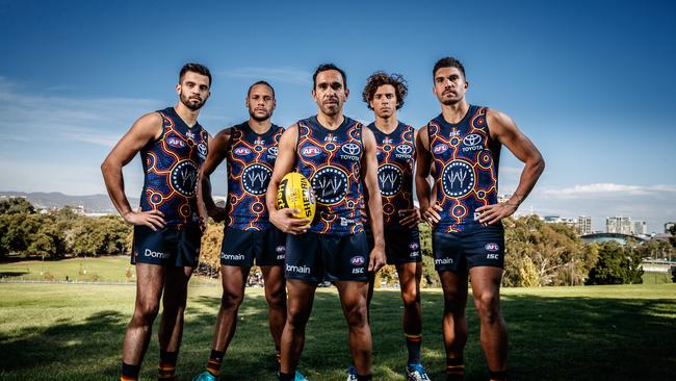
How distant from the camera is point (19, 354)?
7527mm

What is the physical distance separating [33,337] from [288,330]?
732cm

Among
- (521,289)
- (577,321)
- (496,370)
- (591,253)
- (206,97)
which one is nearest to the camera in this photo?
(496,370)

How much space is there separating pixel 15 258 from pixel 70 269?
9.38 metres

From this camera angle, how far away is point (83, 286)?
91.5 feet

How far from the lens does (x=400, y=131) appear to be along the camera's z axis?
6.59m

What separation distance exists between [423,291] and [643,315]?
1201 cm

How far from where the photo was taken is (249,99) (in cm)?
630

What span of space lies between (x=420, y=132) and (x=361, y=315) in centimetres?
250

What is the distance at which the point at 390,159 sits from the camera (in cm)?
641

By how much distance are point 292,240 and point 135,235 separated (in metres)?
1.78

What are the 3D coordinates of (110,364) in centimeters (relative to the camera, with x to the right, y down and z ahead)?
(-333, 255, 671)

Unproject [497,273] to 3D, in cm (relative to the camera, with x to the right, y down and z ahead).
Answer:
(169, 88, 486)

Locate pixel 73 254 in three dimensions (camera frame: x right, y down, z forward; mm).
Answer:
(-45208, 10924, 78312)

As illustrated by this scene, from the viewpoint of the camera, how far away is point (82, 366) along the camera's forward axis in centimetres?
658

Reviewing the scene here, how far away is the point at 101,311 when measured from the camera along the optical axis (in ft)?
43.5

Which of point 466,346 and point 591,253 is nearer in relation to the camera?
point 466,346

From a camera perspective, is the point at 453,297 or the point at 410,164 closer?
the point at 453,297

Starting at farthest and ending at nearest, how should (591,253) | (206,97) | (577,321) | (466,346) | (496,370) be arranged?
1. (591,253)
2. (577,321)
3. (466,346)
4. (206,97)
5. (496,370)

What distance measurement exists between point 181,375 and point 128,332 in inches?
63.9

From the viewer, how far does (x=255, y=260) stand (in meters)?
6.16

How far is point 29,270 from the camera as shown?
6375 centimetres

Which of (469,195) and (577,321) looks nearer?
(469,195)
